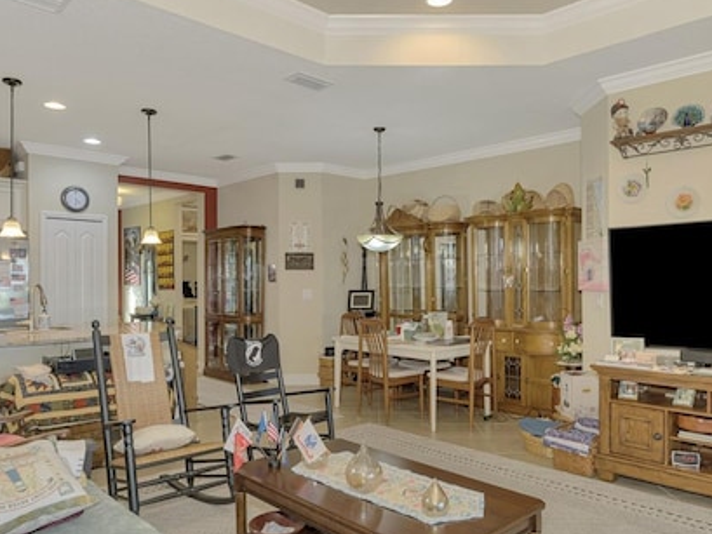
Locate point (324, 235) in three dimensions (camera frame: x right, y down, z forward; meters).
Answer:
(-0.39, -0.39, 7.07)

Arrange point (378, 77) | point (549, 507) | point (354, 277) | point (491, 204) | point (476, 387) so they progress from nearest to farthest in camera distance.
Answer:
point (549, 507)
point (378, 77)
point (476, 387)
point (491, 204)
point (354, 277)

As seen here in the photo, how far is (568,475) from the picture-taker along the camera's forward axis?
3754 mm

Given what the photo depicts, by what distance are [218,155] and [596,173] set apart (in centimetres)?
405

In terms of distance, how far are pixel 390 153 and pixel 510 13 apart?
2913 mm

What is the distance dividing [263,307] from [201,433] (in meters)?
2.56

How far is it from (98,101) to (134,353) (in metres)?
2.25

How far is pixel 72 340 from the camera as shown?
408cm

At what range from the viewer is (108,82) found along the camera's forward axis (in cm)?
408

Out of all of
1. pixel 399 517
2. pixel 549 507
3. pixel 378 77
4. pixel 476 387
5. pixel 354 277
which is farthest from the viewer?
pixel 354 277

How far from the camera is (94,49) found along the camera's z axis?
3489 mm

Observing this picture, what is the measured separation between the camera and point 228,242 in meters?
7.43

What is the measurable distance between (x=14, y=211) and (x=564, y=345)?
544 centimetres

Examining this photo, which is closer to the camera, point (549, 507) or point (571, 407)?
point (549, 507)

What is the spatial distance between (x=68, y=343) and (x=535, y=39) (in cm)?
398

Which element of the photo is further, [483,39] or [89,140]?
[89,140]

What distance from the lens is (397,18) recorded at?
144 inches

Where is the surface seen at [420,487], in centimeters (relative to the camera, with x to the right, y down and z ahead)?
(25, 86, 220)

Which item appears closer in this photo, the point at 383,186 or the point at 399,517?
the point at 399,517

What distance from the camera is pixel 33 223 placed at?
5.80m

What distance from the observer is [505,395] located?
221 inches

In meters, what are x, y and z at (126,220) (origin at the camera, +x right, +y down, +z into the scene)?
(-4.16, -0.85, 10.34)

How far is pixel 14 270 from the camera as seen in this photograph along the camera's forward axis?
5662 mm
